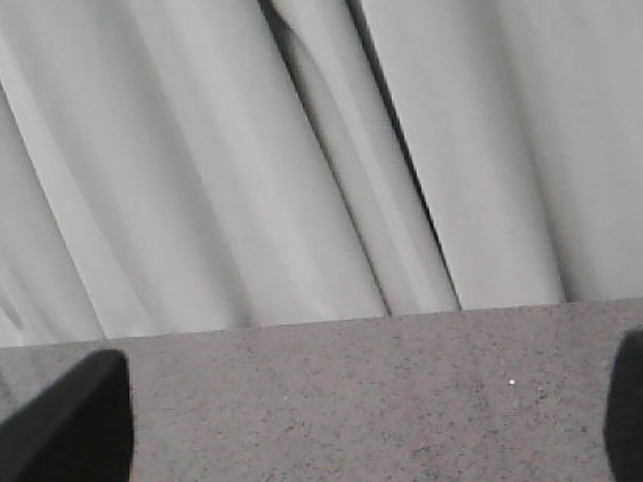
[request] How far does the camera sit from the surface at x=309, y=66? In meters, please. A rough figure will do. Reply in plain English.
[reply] In this image, the depth of the surface at x=309, y=66 is roughly 0.67 m.
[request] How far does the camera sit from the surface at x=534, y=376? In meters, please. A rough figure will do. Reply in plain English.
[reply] In this image, the depth of the surface at x=534, y=376 is roughly 0.57 m.
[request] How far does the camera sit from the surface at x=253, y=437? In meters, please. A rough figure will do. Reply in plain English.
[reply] In this image, the depth of the surface at x=253, y=437 is roughly 0.63 m.
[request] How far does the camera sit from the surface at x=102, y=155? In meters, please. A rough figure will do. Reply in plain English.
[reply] In this image, the depth of the surface at x=102, y=155 is roughly 0.79 m.
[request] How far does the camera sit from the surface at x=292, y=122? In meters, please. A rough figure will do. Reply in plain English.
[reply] In this image, the depth of the surface at x=292, y=122 is roughly 0.70 m.
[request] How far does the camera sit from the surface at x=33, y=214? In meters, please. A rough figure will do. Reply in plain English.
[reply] In this image, the depth of the surface at x=33, y=214 is roughly 0.89 m.
